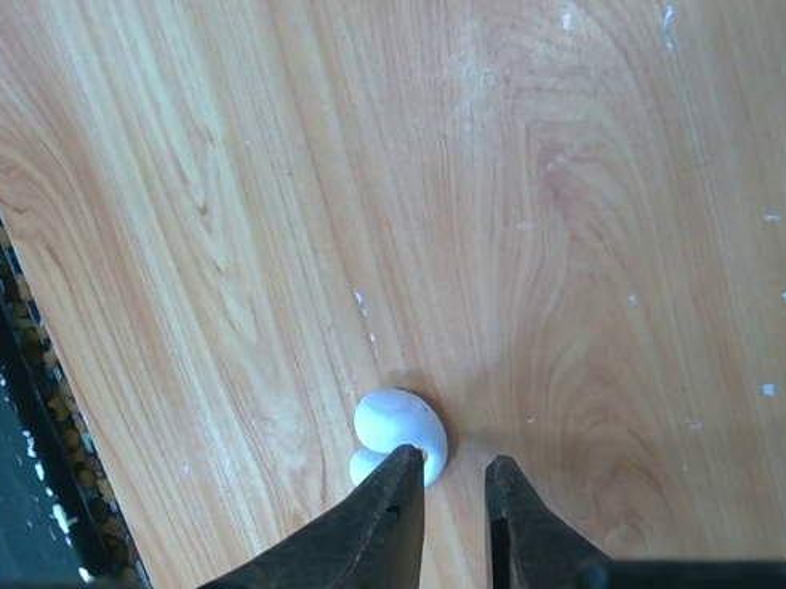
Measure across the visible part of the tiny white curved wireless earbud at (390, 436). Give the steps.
Physical size ~ 2.1 cm
Edges: (358, 436), (447, 438)
Size in pixels = sqrt((447 - 358)**2 + (438 - 436)**2) = 89 px
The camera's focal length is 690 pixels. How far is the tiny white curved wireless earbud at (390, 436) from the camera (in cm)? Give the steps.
Distance from the camera = focal length * physical size / size in pixels = 690 * 2.1 / 89 = 16.3 cm
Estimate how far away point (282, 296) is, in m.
0.172
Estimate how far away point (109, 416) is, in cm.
21.4
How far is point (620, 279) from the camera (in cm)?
13.7
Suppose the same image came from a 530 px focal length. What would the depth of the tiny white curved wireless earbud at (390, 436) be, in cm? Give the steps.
Distance from the camera = focal length * physical size / size in pixels = 530 * 2.1 / 89 = 12.5 cm
